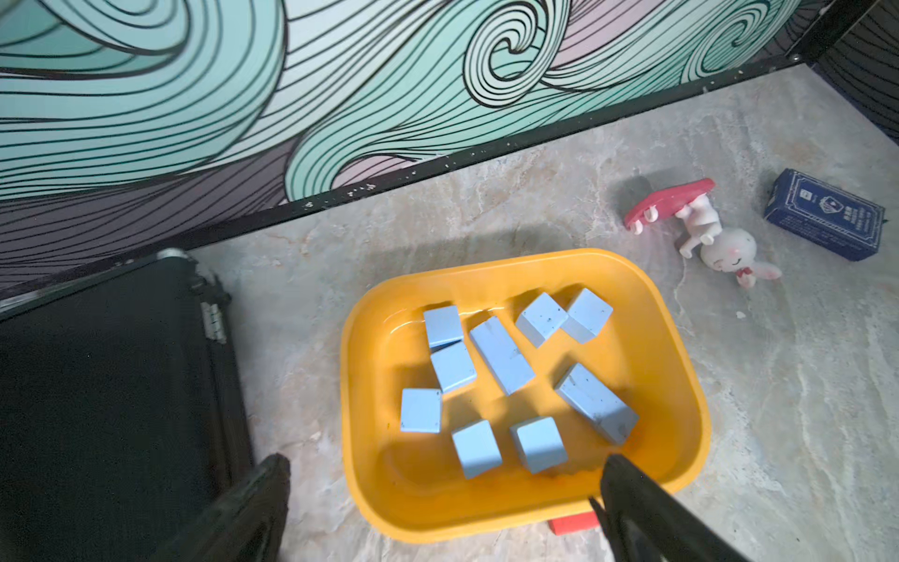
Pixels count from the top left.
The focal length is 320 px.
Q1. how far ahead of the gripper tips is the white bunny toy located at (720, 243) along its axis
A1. 21.9 centimeters.

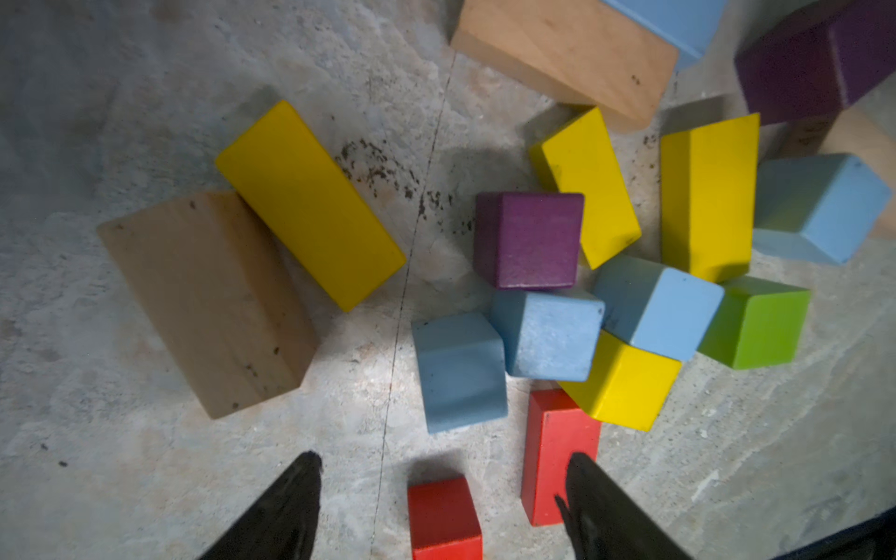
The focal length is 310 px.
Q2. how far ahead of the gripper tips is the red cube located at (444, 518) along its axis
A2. 1.6 centimeters.

